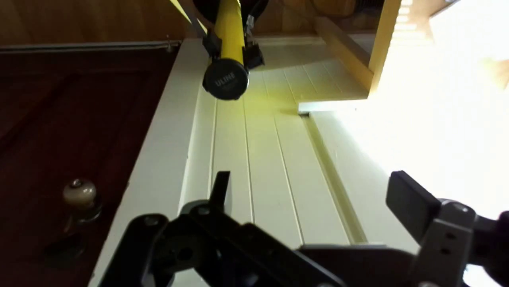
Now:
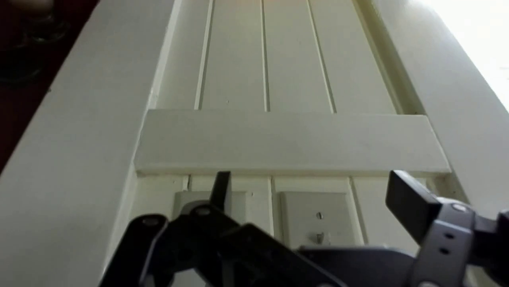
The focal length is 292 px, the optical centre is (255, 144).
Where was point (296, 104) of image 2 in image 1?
hidden
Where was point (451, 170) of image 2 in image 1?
out of view
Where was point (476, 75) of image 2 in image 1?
hidden
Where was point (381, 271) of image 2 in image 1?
on the gripper
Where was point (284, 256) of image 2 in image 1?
on the gripper
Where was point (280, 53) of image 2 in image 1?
[265, 216]
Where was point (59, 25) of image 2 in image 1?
[97, 207]
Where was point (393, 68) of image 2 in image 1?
[352, 222]
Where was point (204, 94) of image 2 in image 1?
hidden
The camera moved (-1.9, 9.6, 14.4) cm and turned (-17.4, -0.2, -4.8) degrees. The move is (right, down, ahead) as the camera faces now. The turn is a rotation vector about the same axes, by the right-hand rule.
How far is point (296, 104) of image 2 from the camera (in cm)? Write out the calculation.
Match in image 1: hidden, so can't triangulate
Depth by eye ≈ 36.0 cm
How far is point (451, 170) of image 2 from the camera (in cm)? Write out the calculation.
Match in image 1: out of view, so can't triangulate
Depth by eye ≈ 30.3 cm
